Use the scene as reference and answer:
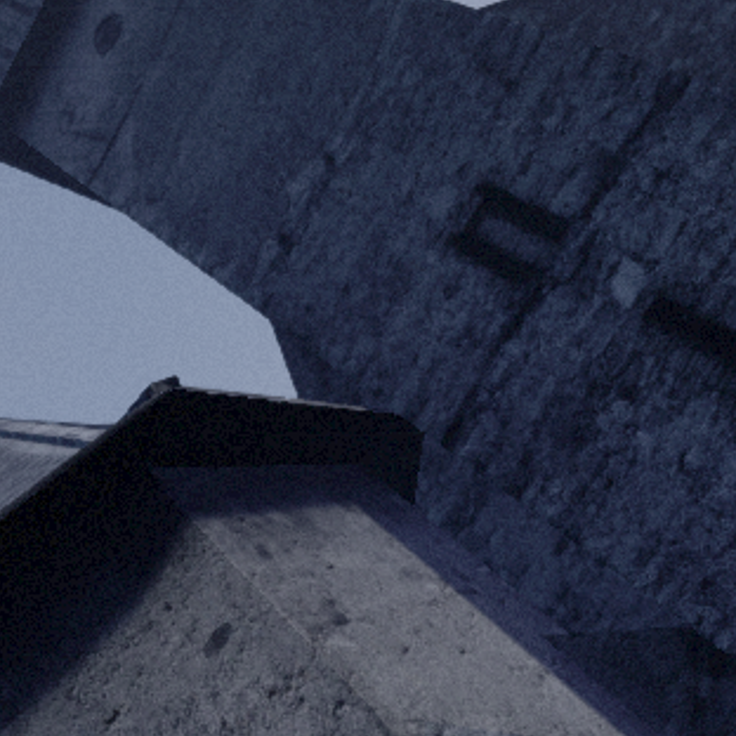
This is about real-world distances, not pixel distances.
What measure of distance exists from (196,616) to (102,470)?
99 centimetres

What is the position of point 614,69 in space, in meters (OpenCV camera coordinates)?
(1.90, -2.35, 5.87)

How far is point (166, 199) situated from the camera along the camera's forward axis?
7.96 m

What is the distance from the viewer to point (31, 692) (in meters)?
3.95

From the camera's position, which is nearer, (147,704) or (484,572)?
(147,704)

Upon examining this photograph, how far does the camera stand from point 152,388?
14.0 feet

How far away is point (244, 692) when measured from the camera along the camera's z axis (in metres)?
3.93

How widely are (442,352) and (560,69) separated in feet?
8.15

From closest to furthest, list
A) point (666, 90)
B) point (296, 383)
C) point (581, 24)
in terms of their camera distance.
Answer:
point (666, 90)
point (581, 24)
point (296, 383)

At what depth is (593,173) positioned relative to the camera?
5868 millimetres

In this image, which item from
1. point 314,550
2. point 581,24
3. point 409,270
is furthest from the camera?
point 581,24

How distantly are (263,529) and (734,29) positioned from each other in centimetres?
695

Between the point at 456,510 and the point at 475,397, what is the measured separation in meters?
2.97

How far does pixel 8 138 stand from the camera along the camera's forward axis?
947 centimetres

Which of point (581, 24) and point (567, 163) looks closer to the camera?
point (567, 163)

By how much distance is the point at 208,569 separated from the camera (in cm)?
433

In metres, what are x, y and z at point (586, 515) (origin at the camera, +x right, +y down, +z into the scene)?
(1.55, 1.04, 5.67)

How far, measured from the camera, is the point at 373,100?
6863 millimetres

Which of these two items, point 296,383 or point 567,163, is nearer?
point 567,163

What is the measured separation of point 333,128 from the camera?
23.1ft

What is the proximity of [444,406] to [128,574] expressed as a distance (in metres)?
2.90

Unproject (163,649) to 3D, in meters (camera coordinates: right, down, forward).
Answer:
(-1.10, 1.48, 4.07)

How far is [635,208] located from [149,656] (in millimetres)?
4475
